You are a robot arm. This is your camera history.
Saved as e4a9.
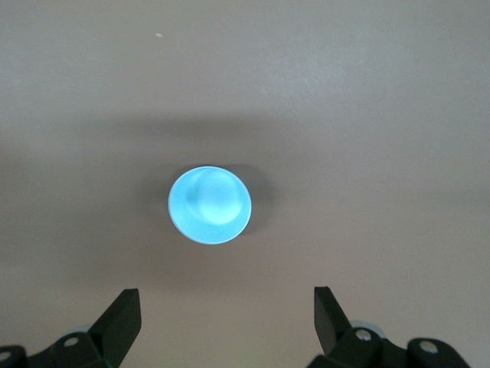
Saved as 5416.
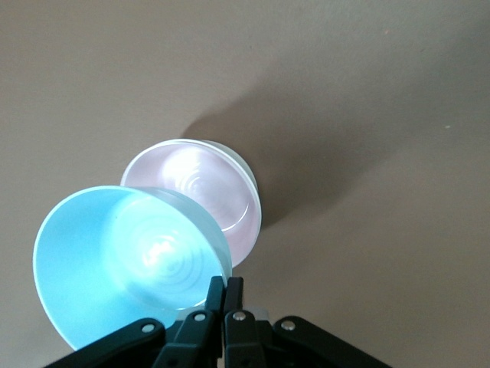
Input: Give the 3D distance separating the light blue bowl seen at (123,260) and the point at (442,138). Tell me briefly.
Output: Straight line: 10.0 inches.
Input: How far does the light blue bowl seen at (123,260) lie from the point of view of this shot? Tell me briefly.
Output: Maybe 7.9 inches.
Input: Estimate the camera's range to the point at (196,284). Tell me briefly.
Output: The point at (196,284) sits about 8.0 inches away.
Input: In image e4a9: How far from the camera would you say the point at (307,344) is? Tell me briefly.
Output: It's 21.8 inches away.
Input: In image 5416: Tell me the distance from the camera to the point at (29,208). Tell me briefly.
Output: I'd say 13.3 inches.
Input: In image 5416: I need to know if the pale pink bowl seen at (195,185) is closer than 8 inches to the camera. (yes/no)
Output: No.
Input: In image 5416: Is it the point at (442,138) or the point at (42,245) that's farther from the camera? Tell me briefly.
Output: Farther: the point at (442,138)
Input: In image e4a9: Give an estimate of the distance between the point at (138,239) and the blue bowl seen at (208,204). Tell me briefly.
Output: About 5.7 inches, straight-line.
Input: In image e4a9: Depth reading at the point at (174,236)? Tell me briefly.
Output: Depth: 19.8 inches.
